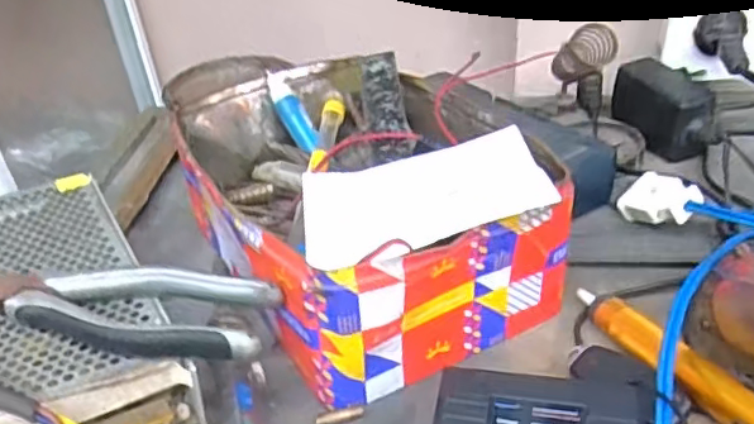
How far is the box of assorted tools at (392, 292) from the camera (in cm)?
42.0
